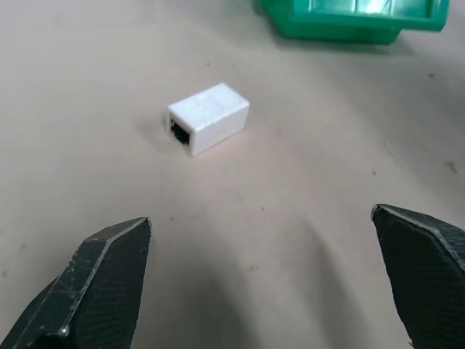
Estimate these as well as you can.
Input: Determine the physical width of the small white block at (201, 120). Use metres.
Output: 0.024 m
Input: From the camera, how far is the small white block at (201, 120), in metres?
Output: 0.148 m
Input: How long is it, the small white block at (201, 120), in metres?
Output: 0.037 m
